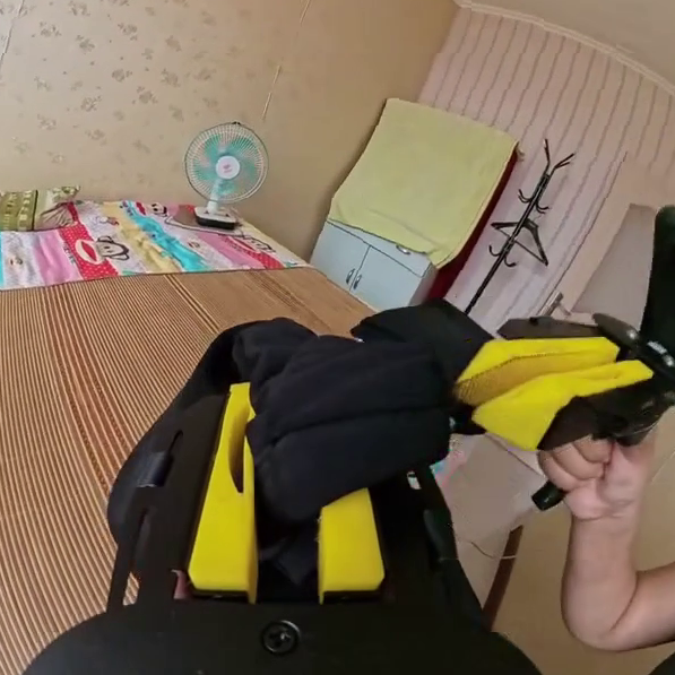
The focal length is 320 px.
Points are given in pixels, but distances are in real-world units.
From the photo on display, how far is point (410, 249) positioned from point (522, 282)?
82.0cm

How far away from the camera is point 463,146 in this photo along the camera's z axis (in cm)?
195.9

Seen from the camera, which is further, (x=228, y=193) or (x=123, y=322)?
(x=228, y=193)

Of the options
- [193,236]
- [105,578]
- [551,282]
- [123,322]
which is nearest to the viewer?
[105,578]

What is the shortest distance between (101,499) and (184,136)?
1726mm

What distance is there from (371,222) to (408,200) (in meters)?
0.30

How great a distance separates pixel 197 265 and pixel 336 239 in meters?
1.55

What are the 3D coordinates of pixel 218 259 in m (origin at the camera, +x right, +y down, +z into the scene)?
(-0.427, -0.297, 1.113)

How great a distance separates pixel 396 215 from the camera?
2.17 metres

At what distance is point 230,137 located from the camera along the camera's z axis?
1.27 metres

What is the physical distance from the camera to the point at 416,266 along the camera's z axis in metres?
2.06

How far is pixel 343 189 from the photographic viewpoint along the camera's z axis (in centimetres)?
236.3

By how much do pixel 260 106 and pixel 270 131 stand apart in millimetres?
177

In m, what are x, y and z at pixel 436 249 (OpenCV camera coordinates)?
(0.647, -0.579, 2.020)

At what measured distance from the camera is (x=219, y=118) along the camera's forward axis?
4.779 ft

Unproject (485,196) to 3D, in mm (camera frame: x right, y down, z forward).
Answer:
(985, -950, 1929)

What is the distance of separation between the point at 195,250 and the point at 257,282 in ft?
1.02

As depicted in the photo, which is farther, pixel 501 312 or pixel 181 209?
pixel 501 312

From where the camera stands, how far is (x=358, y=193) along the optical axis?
2.31 meters

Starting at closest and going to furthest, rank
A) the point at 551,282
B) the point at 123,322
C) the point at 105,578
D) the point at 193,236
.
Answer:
the point at 105,578, the point at 123,322, the point at 193,236, the point at 551,282

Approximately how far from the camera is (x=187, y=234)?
1.25 meters

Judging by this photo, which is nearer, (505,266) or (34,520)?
(34,520)

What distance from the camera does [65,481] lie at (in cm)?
28.3
